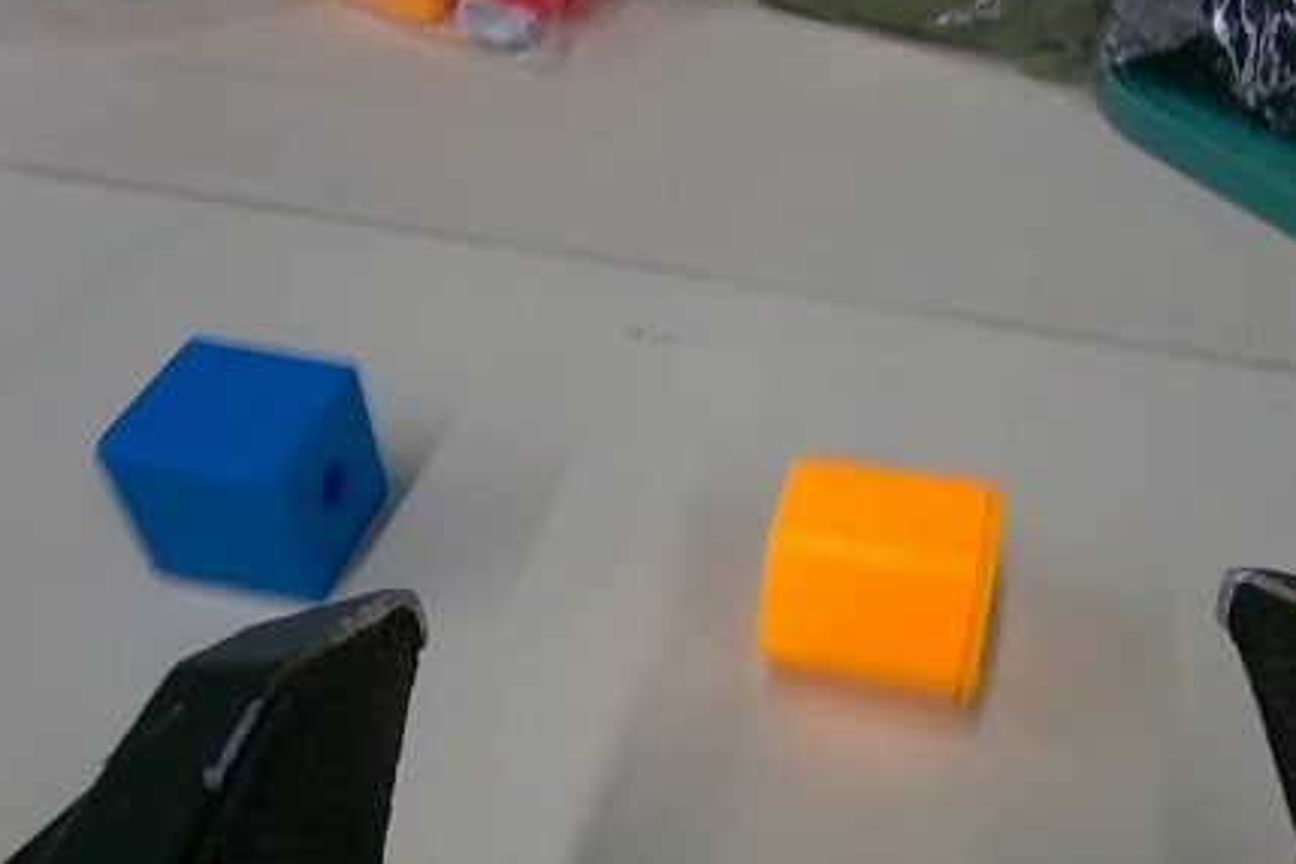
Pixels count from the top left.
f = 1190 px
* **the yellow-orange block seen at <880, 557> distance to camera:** 163 millimeters
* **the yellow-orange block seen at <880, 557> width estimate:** 32 millimeters
